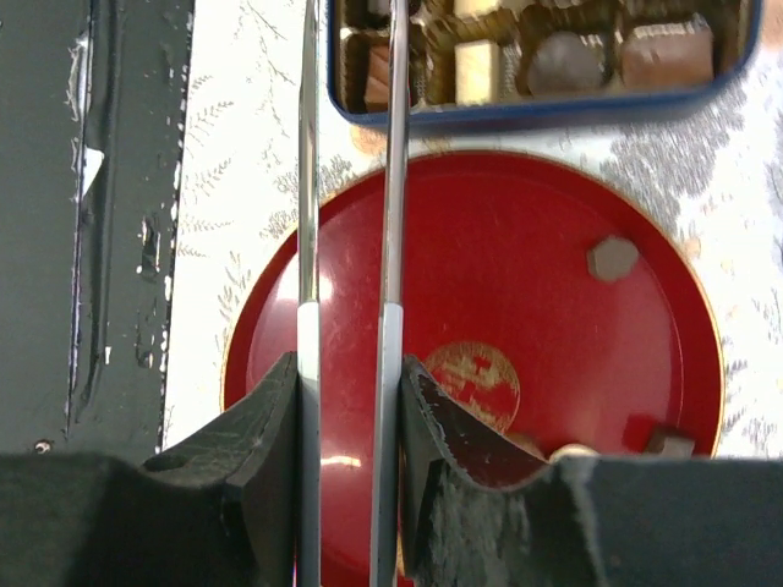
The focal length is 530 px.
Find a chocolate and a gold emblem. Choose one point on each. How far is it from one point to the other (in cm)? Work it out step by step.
Chocolate: pixel (567, 72), depth ≈ 25.4 cm
Gold emblem: pixel (469, 366), depth ≈ 33.8 cm
Gap in the image plane ≈ 15.5 cm
Depth gap = 33.8 − 25.4 = 8.4 cm
Straight-line distance = √(gap in the image plane² + depth gap²) = √(15.5² + 8.4²) = 17.6 cm
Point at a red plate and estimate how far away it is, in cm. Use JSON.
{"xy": [576, 357], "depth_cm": 33.6}
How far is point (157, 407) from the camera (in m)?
0.346
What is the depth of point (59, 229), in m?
0.331
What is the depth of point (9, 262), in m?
0.333
